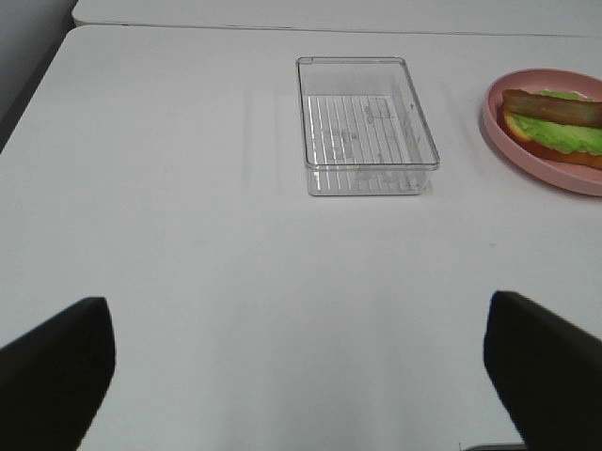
What distance separates the point at (x=546, y=177) from the camera?

494 millimeters

which is deeper the point at (x=289, y=234) or the point at (x=494, y=170)

The point at (x=494, y=170)

I need to know which is nearer the camera, the point at (x=41, y=283) or the point at (x=456, y=115).

The point at (x=41, y=283)

